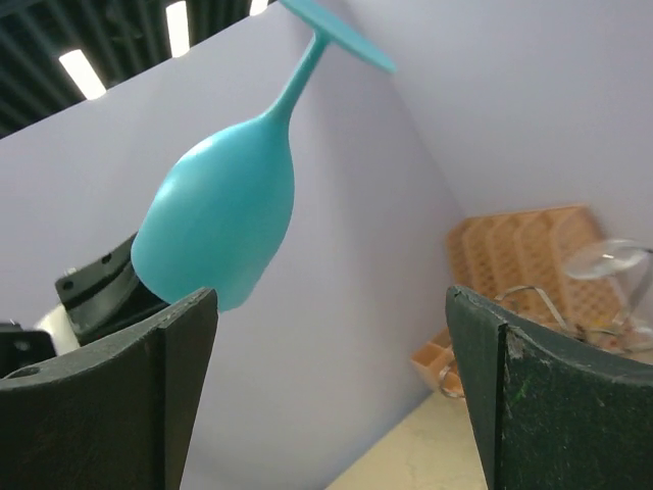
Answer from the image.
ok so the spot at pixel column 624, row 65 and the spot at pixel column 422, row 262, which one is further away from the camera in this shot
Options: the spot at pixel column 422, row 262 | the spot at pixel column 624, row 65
the spot at pixel column 422, row 262
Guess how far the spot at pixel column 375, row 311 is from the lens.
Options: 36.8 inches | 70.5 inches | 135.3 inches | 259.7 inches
36.8 inches
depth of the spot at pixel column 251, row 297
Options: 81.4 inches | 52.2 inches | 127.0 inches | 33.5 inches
33.5 inches
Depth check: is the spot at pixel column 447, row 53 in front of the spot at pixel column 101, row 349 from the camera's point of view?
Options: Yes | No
No
